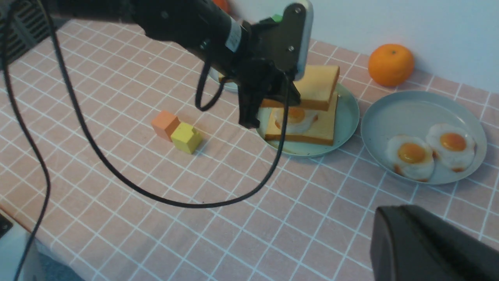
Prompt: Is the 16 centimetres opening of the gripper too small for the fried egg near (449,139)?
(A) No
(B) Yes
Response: A

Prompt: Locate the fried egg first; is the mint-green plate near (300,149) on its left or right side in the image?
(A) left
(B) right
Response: A

